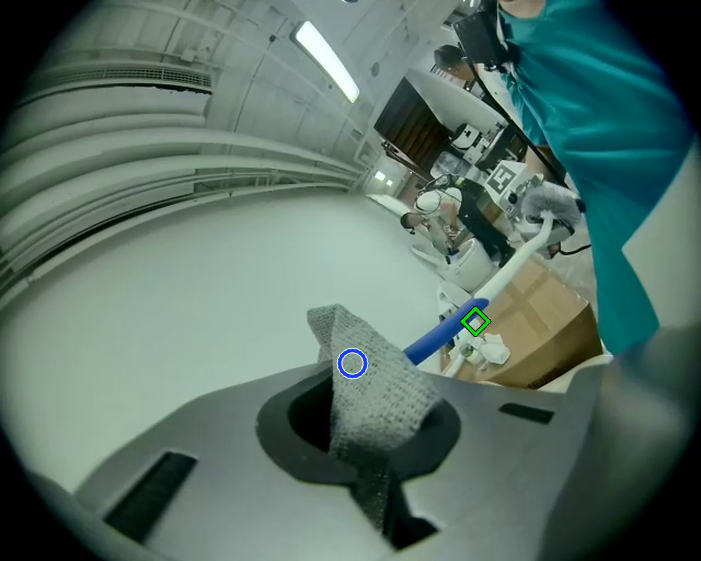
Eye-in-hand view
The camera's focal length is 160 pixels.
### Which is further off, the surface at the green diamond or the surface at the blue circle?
surface at the green diamond

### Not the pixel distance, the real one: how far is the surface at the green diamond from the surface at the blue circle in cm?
106.9

